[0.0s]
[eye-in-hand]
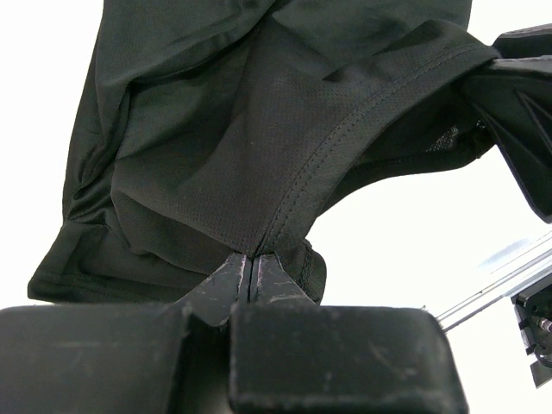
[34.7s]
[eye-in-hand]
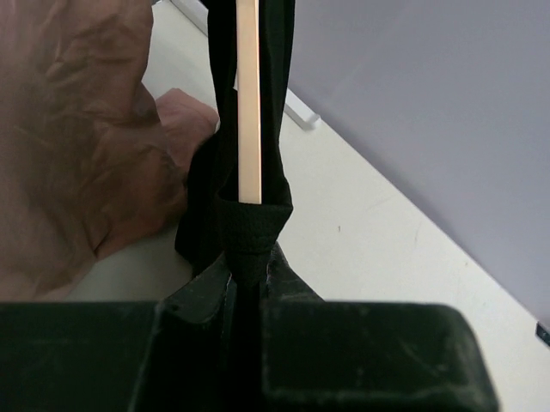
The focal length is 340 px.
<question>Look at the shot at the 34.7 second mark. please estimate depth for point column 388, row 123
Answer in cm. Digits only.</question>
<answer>59.2</answer>
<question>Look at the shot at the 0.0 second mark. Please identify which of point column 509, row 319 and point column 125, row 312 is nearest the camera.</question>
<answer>point column 125, row 312</answer>
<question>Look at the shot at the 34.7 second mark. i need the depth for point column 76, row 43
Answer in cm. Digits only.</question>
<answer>29.2</answer>
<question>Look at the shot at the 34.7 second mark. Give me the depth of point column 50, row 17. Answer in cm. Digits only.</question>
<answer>25.4</answer>
